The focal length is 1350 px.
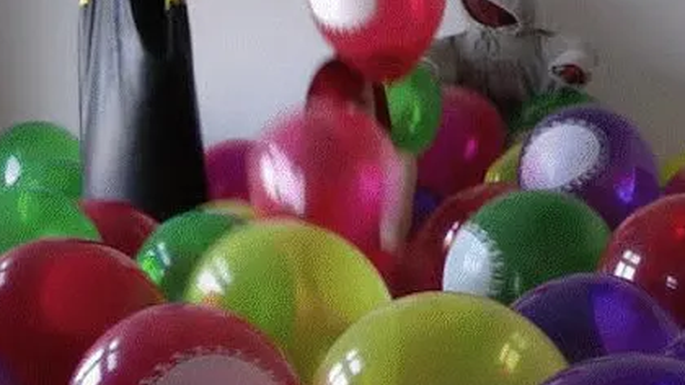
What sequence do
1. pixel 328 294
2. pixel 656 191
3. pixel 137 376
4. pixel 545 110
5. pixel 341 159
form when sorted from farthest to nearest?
pixel 545 110 → pixel 656 191 → pixel 341 159 → pixel 328 294 → pixel 137 376

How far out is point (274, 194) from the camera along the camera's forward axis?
6.90 feet

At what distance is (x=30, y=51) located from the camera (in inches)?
137

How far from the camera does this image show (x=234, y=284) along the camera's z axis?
1584 mm

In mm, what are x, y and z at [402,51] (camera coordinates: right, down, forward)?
(98, -232, 2222)

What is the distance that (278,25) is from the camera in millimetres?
3424

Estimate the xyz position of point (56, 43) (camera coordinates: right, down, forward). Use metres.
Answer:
(-0.72, -0.38, 3.48)

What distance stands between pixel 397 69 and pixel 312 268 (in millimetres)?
746

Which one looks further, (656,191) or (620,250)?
(656,191)

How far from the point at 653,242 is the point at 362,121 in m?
0.57

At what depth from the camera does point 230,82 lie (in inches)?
136

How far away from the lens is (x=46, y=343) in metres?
1.43

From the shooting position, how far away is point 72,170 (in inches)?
106

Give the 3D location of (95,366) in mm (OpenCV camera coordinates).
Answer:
(-226, 159, 1247)

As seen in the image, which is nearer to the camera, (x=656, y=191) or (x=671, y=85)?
(x=656, y=191)

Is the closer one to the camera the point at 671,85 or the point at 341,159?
the point at 341,159

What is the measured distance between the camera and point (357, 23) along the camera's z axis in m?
2.18

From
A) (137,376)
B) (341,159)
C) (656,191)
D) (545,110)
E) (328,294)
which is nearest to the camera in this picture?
(137,376)

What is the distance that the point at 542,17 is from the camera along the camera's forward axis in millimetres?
3276

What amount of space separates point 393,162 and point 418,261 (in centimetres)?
17

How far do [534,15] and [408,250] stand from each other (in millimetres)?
1144

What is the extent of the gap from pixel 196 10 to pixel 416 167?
1.05 meters

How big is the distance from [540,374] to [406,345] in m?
0.13
